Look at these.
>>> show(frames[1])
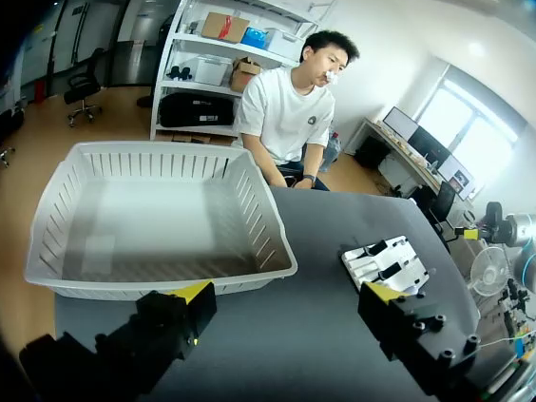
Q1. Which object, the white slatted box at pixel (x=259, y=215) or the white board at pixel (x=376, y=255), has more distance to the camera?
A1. It's the white board.

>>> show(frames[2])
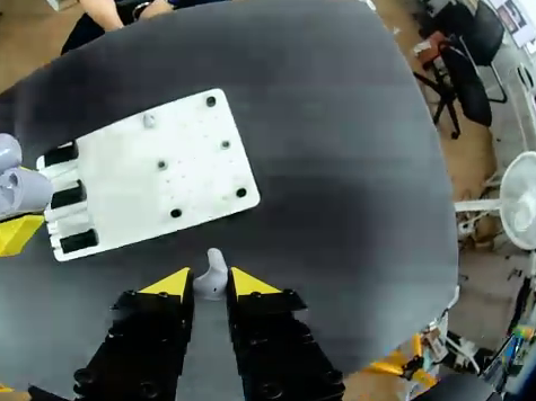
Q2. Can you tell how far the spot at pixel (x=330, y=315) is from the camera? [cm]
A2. That's 31.1 centimetres.

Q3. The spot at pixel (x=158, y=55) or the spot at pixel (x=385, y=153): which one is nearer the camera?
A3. Going with the spot at pixel (x=158, y=55).

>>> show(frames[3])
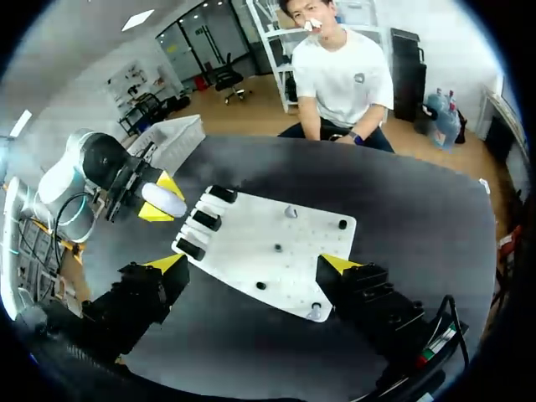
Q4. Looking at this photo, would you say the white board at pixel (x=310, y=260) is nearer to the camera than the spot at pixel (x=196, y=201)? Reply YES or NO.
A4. YES

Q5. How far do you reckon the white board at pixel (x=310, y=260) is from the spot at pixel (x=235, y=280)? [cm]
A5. 11.2 centimetres or so.

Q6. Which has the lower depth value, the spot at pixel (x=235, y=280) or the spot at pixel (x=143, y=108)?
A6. Going with the spot at pixel (x=235, y=280).

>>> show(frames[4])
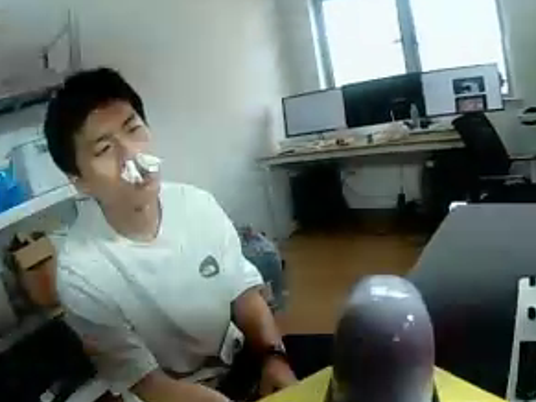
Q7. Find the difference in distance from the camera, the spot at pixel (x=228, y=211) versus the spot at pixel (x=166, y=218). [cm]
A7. by 211.4 centimetres

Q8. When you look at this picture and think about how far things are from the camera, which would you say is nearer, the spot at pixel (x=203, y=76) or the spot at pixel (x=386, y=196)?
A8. the spot at pixel (x=203, y=76)

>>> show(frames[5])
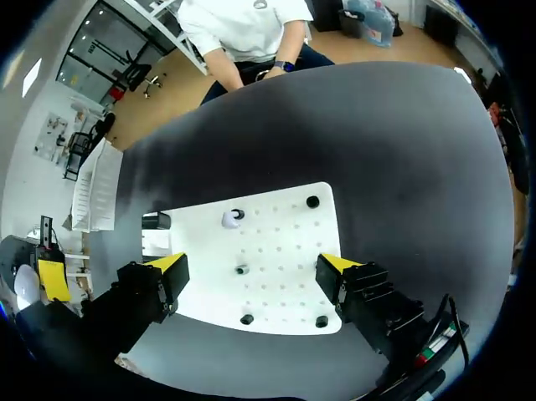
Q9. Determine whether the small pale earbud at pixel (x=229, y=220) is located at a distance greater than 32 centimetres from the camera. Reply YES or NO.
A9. NO

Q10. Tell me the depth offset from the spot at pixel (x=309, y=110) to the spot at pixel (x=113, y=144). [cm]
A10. by 209.8 centimetres

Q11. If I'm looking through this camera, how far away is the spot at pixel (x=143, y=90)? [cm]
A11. 229.7 centimetres, roughly.

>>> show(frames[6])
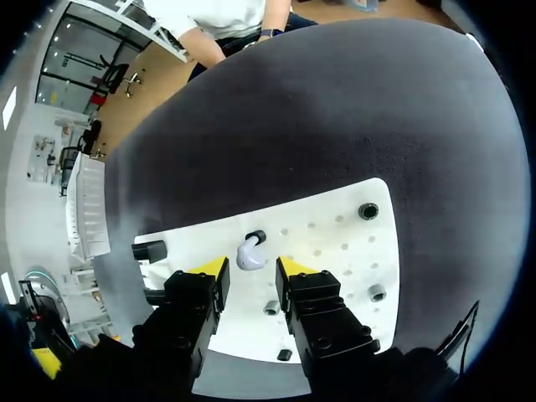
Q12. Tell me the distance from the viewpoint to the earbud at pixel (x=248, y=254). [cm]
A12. 10.1 centimetres.

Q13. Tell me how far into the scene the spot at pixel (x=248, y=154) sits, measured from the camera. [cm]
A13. Around 14.7 centimetres.

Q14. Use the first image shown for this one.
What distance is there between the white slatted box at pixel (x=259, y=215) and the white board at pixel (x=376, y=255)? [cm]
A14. Just about 29.0 centimetres.

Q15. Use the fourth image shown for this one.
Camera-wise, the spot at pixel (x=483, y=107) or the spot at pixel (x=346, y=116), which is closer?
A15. The spot at pixel (x=483, y=107) is in front.

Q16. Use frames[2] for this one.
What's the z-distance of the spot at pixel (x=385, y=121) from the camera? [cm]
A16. 33.9 centimetres.

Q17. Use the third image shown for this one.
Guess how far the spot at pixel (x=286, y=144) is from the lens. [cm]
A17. Depth: 40.0 centimetres.

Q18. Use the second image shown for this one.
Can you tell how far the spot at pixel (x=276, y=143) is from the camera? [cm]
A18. Depth: 29.9 centimetres.

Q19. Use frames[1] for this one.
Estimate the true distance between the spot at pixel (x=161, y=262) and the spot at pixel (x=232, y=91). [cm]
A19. 161.2 centimetres or so.

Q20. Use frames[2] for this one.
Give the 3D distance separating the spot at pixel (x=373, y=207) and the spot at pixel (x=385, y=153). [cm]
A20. Best guess: 8.6 centimetres.

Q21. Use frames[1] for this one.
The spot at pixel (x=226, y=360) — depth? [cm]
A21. 17.4 centimetres.

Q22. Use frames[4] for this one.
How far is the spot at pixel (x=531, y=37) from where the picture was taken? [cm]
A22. That's 218.5 centimetres.

